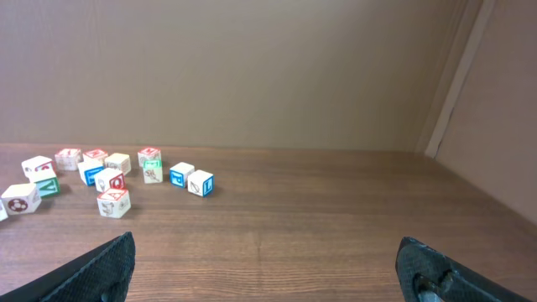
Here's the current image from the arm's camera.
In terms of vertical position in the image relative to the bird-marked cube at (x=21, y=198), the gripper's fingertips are further down.
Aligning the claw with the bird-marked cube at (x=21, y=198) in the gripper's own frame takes 334 mm left and 141 mm down.
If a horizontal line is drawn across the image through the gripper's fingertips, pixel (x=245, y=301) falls below it.
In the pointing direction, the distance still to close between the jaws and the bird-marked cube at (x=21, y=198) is 232 mm.
